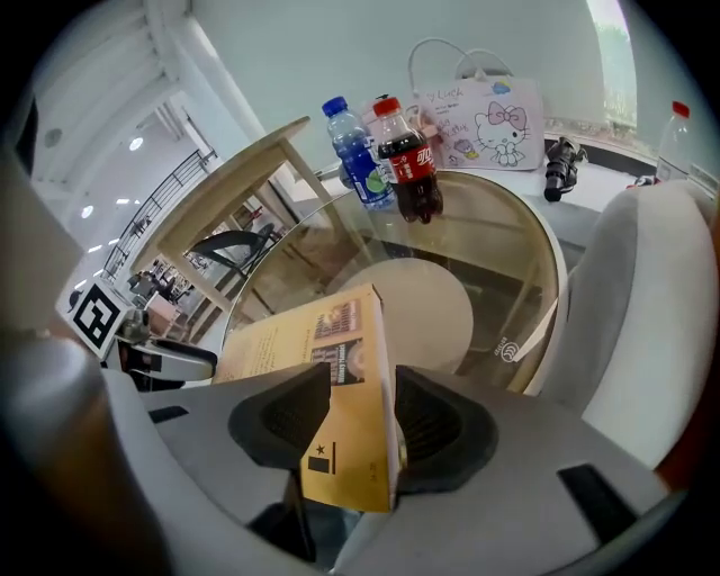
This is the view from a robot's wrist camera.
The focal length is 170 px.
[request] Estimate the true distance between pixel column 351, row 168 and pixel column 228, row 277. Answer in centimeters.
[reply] Estimated: 246 centimeters.
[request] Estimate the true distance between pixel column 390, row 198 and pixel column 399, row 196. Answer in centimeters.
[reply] Estimated: 10 centimeters.
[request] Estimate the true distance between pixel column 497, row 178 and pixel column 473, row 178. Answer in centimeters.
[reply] Estimated: 14 centimeters.
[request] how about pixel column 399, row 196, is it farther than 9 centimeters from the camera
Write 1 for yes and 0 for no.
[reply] 1
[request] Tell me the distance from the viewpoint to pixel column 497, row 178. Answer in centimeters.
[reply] Approximately 30 centimeters.
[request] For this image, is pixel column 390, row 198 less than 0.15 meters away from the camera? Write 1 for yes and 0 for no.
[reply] 0
